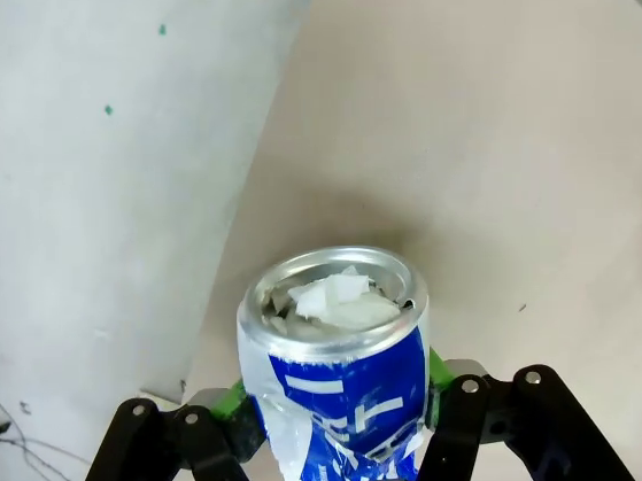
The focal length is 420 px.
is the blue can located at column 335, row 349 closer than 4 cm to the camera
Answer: no
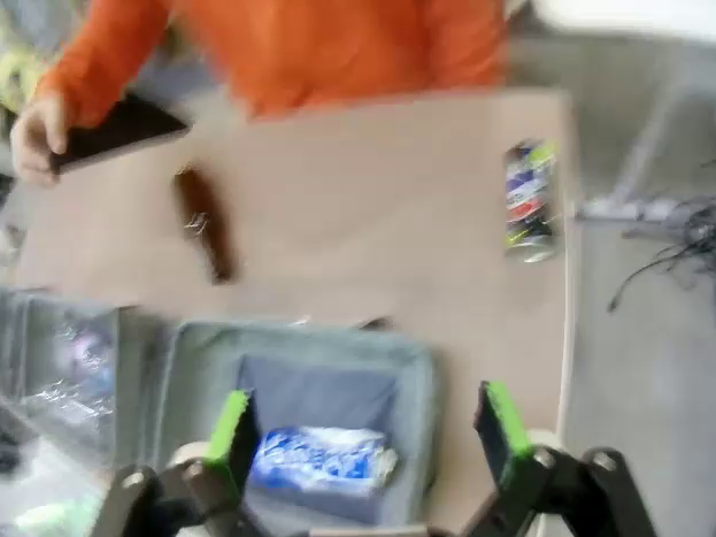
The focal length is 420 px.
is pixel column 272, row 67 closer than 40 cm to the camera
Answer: no
